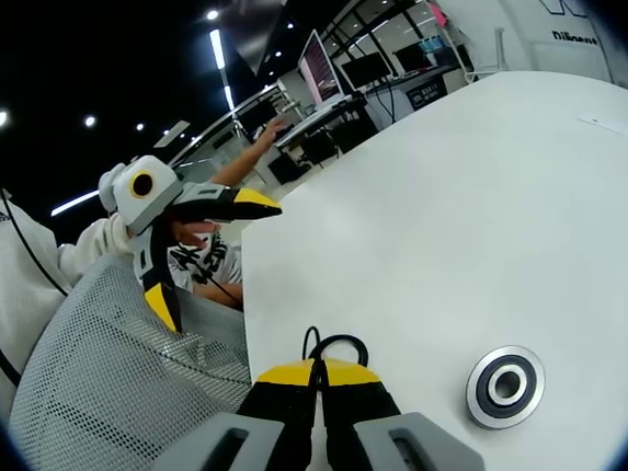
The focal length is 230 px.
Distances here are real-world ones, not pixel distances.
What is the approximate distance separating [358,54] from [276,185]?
313.6cm

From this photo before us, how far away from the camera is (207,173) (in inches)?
202.82

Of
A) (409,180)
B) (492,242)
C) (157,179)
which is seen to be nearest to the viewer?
(492,242)

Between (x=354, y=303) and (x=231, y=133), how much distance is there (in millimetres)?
5848

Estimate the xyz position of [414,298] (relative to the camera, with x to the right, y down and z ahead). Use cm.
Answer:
(7.2, 4.4, 14.9)

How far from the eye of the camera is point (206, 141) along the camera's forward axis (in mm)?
4992

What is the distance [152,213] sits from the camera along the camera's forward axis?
0.680ft

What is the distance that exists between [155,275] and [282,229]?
23.5 cm

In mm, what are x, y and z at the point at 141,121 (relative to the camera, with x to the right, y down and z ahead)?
(-2949, -2051, 2823)

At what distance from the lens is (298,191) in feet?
1.663

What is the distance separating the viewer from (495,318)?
0.327 ft

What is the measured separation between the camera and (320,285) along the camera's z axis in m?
0.220

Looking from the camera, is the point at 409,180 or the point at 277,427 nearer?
the point at 277,427

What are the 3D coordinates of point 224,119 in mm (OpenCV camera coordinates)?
(-2173, -2864, 4875)

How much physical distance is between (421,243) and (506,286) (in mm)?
87

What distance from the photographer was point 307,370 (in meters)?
0.085

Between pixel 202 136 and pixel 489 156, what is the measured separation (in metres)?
6.047

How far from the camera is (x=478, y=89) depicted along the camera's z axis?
0.457 meters

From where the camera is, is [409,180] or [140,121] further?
[140,121]

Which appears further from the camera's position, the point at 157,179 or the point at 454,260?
the point at 157,179

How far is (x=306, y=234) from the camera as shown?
320mm

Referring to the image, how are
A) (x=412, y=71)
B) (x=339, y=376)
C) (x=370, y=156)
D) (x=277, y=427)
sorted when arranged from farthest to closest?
1. (x=412, y=71)
2. (x=370, y=156)
3. (x=339, y=376)
4. (x=277, y=427)

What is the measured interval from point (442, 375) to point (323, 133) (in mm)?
3690
